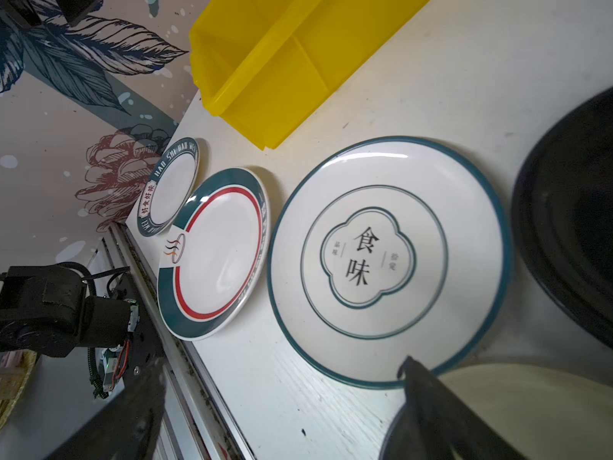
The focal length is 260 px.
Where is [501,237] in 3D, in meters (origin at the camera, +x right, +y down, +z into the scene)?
(0.112, 0.004, 0.160)

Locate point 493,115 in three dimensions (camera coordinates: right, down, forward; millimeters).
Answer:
(138, -79, 203)

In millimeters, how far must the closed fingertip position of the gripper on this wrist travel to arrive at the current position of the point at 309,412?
133

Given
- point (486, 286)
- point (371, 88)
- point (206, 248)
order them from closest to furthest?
point (486, 286), point (371, 88), point (206, 248)

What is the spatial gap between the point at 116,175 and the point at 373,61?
579mm

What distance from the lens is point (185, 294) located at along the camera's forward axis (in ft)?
1.044

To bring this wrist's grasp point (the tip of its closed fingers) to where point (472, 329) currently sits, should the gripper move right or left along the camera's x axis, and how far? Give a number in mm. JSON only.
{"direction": "right", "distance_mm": 102}

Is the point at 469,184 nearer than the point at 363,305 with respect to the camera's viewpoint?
Yes

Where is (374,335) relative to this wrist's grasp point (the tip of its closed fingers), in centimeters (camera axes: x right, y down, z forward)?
(5.6, 2.1, 9.6)

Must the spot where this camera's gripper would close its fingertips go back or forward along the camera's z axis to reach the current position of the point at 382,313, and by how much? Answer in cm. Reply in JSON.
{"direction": "forward", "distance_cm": 10.0}

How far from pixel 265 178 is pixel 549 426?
0.294m

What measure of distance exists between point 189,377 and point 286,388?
0.454 feet

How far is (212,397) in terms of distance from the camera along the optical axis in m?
0.259

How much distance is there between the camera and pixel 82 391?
384 millimetres

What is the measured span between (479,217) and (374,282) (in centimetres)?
7.9

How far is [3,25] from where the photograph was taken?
375mm

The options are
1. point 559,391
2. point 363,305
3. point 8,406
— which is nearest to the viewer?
point 559,391

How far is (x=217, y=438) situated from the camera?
0.769 ft

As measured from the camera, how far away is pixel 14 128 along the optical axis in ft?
1.377

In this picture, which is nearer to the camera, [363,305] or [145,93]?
[363,305]

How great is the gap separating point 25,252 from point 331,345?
2.206 ft

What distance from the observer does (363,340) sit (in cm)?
19.3

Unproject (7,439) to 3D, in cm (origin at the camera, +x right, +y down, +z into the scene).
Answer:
(-62.4, 40.8, 48.8)

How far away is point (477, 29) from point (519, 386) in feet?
0.836

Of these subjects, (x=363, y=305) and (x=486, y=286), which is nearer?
(x=486, y=286)

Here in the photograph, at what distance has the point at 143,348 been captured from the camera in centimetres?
32.6

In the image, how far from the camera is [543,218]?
15.5 centimetres
